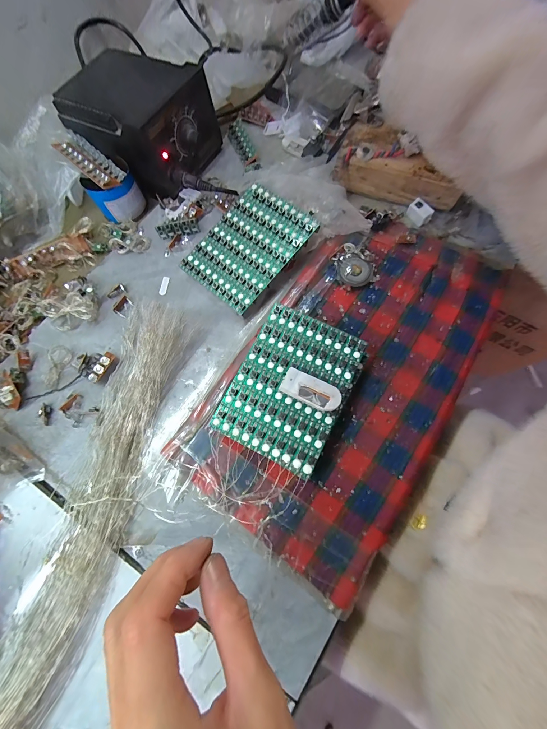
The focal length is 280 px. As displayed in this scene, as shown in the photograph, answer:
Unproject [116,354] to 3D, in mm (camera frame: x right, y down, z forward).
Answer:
(-162, -10, 293)

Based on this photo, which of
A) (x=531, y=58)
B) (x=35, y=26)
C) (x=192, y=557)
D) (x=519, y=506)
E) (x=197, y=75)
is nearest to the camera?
(x=192, y=557)

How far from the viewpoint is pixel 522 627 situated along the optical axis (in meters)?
0.138

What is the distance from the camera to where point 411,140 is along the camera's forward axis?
0.300 m

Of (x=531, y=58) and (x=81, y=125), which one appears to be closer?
(x=531, y=58)

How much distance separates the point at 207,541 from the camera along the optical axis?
0.479ft

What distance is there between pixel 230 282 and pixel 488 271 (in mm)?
290

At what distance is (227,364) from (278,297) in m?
0.094

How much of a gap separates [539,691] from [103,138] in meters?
0.530

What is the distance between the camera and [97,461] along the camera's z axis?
0.258 m

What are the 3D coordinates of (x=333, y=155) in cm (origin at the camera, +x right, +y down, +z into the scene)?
(7.8, -27.0, 36.7)

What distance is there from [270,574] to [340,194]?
1.270ft

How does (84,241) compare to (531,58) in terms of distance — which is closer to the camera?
(531,58)

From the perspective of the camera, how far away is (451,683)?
156 millimetres

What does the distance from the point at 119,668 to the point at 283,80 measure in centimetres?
57.7

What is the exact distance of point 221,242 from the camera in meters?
0.311

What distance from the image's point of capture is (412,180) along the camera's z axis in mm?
317

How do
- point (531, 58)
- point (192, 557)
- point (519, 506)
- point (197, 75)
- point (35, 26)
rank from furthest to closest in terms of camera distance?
1. point (35, 26)
2. point (197, 75)
3. point (531, 58)
4. point (519, 506)
5. point (192, 557)

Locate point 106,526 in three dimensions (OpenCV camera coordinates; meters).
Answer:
(-0.144, 0.140, 0.245)

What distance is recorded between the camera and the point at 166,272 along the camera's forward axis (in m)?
0.325

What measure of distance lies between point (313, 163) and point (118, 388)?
337 mm

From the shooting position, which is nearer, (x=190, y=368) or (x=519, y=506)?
(x=519, y=506)

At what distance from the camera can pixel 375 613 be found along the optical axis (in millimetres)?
291
